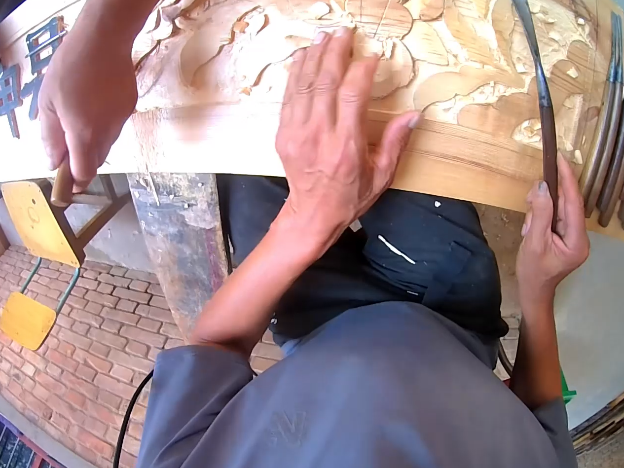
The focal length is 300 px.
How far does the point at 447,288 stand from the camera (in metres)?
0.348

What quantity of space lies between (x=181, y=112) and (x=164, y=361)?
27.6cm

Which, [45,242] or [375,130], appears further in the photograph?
[45,242]

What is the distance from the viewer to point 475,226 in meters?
0.351

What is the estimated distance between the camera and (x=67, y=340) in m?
0.996

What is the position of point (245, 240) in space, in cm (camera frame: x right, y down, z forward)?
(-9.7, 1.0, 43.8)

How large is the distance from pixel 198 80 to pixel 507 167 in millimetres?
324

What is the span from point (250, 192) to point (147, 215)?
17.3 centimetres

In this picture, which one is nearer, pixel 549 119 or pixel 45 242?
pixel 549 119

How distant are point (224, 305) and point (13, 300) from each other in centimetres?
106.5

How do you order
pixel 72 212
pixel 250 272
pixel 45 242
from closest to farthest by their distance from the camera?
1. pixel 250 272
2. pixel 45 242
3. pixel 72 212

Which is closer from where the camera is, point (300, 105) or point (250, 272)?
point (300, 105)

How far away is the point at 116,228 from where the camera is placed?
1247mm

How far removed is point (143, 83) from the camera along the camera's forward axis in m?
0.265

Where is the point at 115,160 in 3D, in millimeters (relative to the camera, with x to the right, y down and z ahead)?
(-243, -98, 316)

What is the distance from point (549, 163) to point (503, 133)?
0.178ft

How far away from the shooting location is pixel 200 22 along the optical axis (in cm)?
22.0

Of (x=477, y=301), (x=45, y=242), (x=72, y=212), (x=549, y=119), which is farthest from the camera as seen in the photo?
(x=72, y=212)

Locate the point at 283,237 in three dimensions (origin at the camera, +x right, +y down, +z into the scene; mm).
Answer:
(-27, 3, 293)

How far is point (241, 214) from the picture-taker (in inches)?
16.46

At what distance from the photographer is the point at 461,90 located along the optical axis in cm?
23.4

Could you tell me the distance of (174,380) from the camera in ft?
0.861

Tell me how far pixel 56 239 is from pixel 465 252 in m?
1.113
